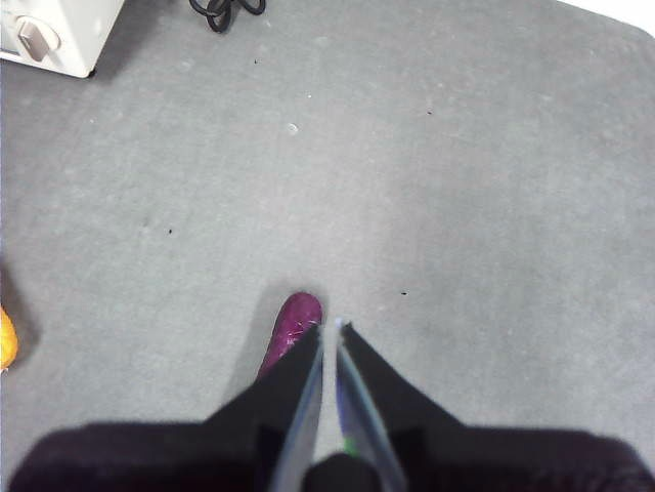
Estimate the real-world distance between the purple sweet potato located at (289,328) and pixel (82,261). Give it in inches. 8
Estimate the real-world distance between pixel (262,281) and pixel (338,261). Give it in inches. 3
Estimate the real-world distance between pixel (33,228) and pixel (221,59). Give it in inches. 11
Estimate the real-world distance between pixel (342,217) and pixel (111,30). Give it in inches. 14
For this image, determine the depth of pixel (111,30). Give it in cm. 54
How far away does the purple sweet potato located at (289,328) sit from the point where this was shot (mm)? 415
